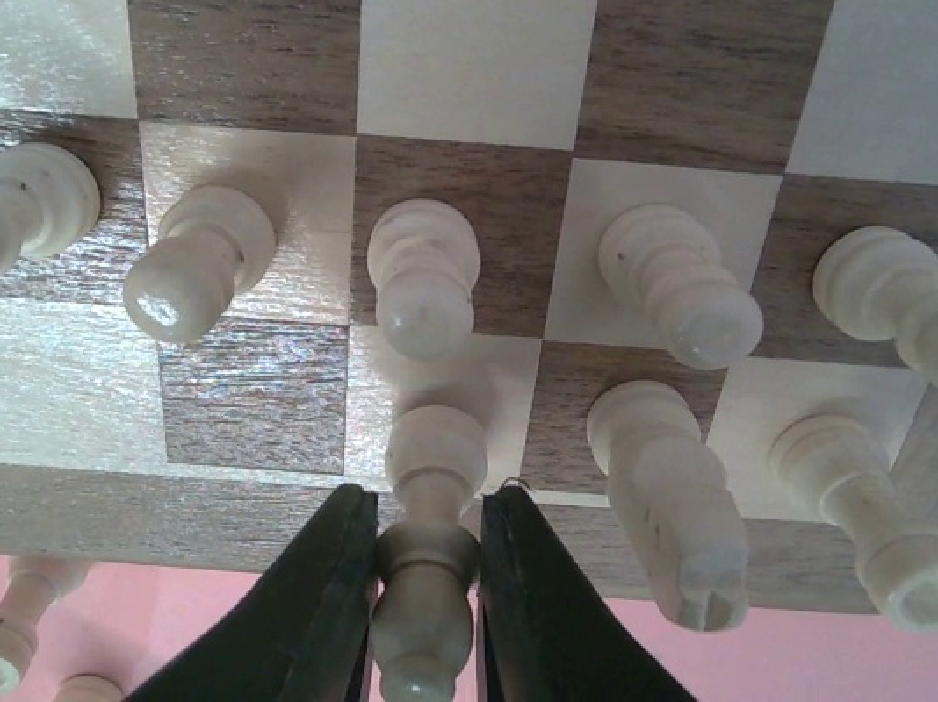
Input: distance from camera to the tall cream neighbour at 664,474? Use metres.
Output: 0.091 m
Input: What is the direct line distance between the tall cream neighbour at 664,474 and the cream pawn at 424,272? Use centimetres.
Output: 4.3 cm
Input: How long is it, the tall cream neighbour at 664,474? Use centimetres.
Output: 3.8 cm
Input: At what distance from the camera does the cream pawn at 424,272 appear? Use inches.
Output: 3.1 in
